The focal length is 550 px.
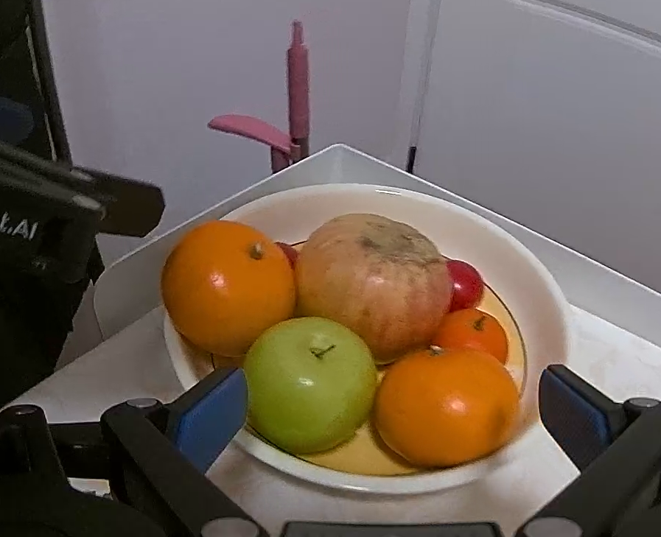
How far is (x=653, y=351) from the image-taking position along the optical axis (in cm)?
26.6

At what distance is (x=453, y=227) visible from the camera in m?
0.31

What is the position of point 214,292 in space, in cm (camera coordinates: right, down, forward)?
(-4.6, 1.0, 21.4)

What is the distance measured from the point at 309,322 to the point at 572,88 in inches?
40.96

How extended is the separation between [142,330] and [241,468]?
89mm

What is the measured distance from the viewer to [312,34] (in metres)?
0.97

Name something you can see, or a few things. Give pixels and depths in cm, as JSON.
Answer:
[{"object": "apple", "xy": [310, 384], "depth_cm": 19.3}, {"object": "bowl", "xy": [544, 299], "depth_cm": 26.1}, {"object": "pomegranate", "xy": [375, 286], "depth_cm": 21.8}, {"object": "big orange", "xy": [228, 286], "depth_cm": 21.5}]

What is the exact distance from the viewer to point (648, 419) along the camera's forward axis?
0.266 ft

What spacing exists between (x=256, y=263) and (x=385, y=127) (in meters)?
1.18

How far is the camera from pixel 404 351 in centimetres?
22.7

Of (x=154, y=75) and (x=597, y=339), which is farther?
(x=154, y=75)

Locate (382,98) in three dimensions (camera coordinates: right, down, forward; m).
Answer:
(0.121, -0.408, 1.269)

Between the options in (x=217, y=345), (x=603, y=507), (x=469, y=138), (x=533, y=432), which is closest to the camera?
(x=603, y=507)

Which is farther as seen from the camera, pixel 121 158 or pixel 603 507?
pixel 121 158

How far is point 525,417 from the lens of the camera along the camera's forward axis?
208 millimetres

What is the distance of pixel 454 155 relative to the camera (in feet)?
4.27

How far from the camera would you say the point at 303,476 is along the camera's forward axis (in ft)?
0.61

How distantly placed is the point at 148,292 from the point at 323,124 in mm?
922
